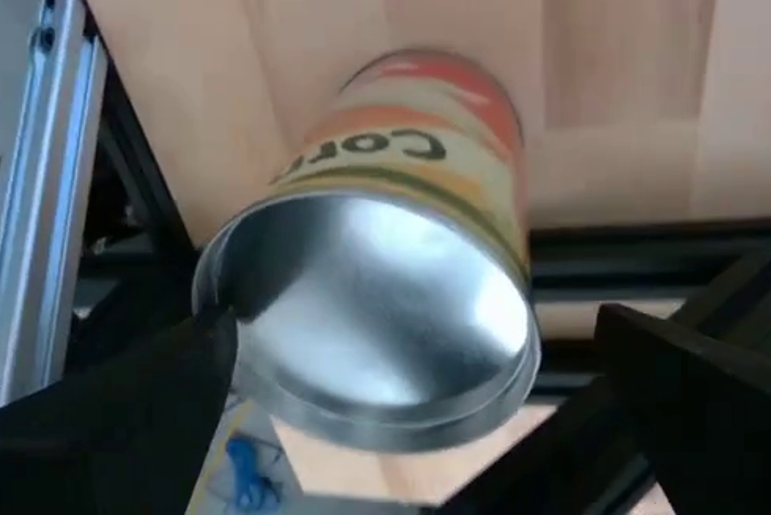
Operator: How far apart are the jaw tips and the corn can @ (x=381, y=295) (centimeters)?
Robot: 1.1 centimeters.
